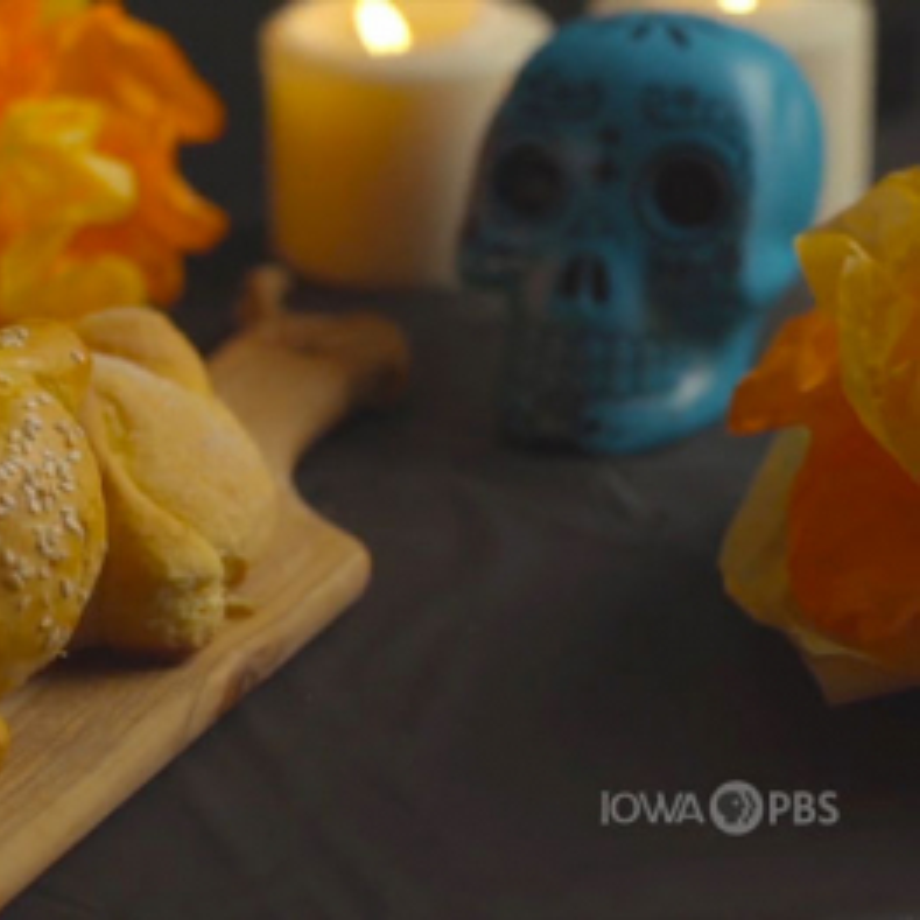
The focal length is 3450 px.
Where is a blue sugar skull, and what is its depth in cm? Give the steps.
Location: (641, 225)
Endpoints: (578, 449), (697, 19)
Size in pixels = sqrt((697 - 578)^2 + (449 - 19)^2) = 446 px
Actual size ≈ 11.5 cm
Depth = focal length * actual size / size in pixels = 3450 * 11.5 / 446 = 89.0 cm
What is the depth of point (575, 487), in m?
0.89
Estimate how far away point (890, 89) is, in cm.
119.0
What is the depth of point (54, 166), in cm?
91.2
